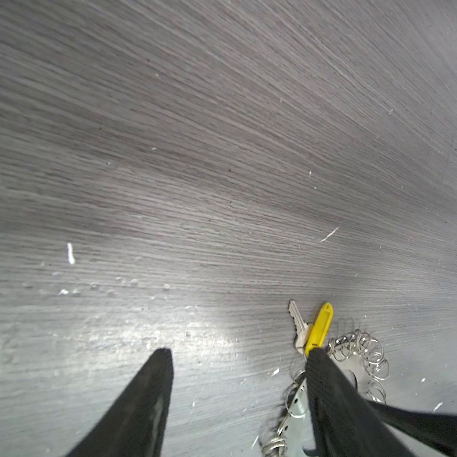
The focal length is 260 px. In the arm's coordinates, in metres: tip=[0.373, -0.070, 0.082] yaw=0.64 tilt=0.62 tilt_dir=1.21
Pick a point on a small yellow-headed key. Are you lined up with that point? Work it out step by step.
Small yellow-headed key: at (317, 334)
Where the gripper would land if lowered straight down: (173, 292)
Error right in the picture: about 0.130 m
Error up in the picture: about -0.067 m
Picture right, in the arm's axes = (cos(yaw), sin(yaw)) = (cos(0.64), sin(0.64)) = (0.802, 0.597)
Picture up, in the arm's axes = (-sin(yaw), cos(yaw)) = (-0.597, 0.802)
Move = error right * picture right + error up * picture up = 0.130 * (0.802, 0.597) + (-0.067) * (-0.597, 0.802) = (0.144, 0.024) m
Goal = tip + move = (0.373, -0.070) + (0.144, 0.024) = (0.517, -0.046) m
Distance to move = sqrt(0.144^2 + 0.024^2) = 0.146 m
Lined up (within 0.02 m)? 0.146 >= 0.02, so no
